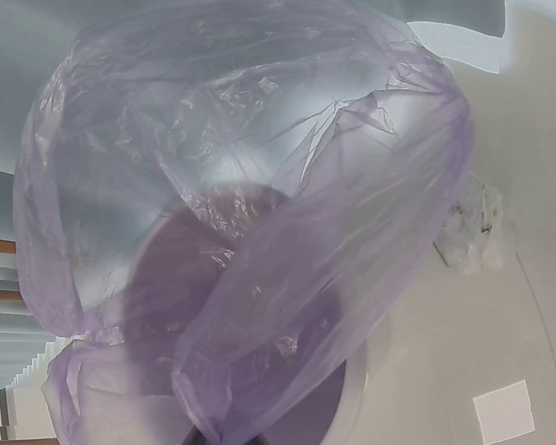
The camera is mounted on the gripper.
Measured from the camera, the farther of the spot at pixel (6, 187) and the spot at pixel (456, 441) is the spot at pixel (6, 187).
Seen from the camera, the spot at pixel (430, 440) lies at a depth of 24.8 centimeters.
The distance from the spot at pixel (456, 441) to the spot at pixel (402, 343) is 13.7 centimeters.
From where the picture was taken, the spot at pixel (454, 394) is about 26.1 centimeters away.
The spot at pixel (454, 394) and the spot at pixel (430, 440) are 6.1 centimeters apart.
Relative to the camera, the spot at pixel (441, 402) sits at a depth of 26.4 centimeters.
